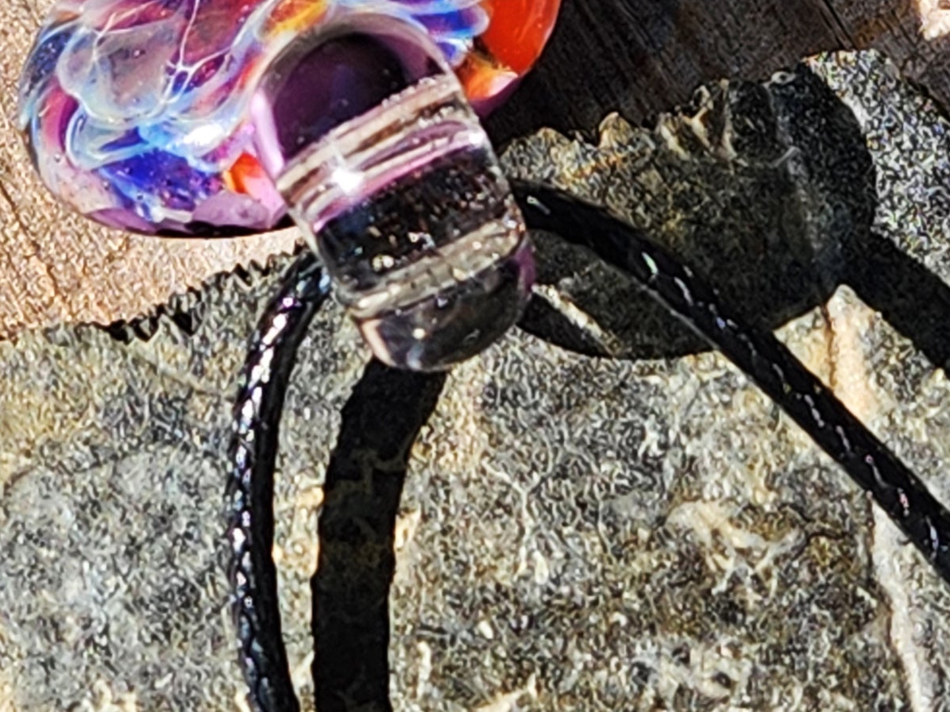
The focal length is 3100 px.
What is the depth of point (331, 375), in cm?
14.7
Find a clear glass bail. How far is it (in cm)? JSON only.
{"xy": [393, 190], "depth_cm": 13.2}
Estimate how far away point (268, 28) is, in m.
0.140
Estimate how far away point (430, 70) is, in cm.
13.5
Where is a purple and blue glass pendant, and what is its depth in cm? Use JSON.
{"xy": [313, 77], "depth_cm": 13.5}
